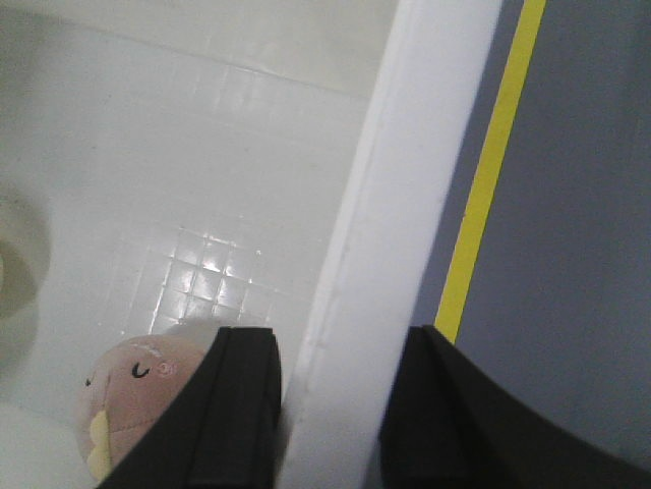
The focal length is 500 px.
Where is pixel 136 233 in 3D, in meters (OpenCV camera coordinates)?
(-0.127, 0.004, 0.341)

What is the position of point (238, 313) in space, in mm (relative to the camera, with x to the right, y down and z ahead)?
(-55, 55, 321)

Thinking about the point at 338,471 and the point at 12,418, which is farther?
the point at 12,418

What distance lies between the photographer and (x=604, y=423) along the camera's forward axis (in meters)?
1.03

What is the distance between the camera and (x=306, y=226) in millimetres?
318

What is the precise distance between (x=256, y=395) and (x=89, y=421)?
214 mm

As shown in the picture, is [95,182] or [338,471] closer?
[338,471]

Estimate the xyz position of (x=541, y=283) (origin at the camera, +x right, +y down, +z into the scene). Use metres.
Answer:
(0.458, 0.118, 1.070)

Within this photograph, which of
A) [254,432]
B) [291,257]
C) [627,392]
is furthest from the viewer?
[627,392]

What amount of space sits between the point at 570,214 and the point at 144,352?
102.0cm

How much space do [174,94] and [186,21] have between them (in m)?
0.07

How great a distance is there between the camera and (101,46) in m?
0.35

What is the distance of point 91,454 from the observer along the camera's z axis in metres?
0.25

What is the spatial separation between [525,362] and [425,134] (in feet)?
3.65

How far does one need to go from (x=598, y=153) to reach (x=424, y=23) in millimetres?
1142

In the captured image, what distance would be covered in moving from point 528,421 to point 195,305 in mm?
275

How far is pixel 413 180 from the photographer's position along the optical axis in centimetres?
8.7

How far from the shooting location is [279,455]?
3.29 inches

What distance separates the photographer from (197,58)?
1.082 feet

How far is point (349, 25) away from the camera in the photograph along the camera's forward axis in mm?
227

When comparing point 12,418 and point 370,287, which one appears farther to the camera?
point 12,418

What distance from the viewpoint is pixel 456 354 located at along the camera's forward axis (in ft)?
0.33

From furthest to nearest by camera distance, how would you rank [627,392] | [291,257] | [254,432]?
[627,392], [291,257], [254,432]
